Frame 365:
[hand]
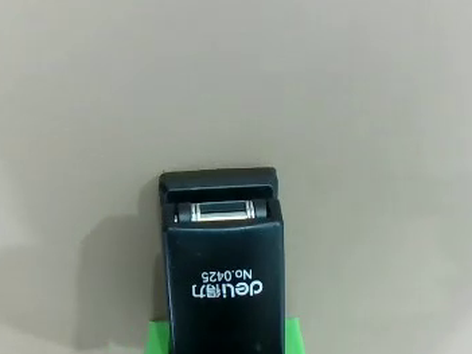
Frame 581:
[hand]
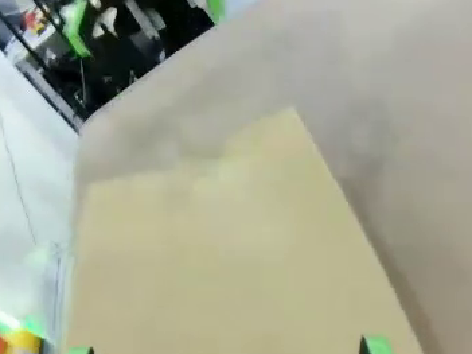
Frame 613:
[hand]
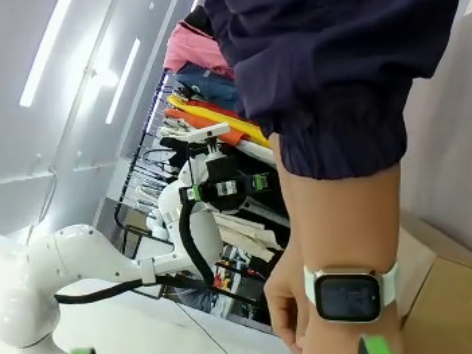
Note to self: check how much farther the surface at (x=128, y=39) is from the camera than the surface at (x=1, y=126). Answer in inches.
78.7 inches
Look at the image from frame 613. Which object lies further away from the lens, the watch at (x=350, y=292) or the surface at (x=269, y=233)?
the surface at (x=269, y=233)
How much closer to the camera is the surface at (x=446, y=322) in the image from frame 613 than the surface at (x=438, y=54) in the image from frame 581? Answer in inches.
5.2 inches
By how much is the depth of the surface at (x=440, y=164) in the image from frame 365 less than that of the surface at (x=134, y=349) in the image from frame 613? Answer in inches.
64.2 inches
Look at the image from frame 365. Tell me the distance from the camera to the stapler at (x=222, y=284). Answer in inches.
4.5 inches
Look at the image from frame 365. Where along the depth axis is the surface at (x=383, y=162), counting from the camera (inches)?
5.6 inches
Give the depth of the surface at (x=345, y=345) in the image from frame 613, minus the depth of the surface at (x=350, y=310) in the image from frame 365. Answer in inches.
5.3 inches
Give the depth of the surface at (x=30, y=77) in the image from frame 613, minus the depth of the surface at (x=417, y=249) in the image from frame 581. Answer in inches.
111.1 inches
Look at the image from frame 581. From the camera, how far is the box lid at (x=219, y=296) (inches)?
10.6 inches
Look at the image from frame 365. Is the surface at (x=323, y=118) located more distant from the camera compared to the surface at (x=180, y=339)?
yes
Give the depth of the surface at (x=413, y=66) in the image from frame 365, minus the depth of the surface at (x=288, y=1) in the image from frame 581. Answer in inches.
-23.4 inches
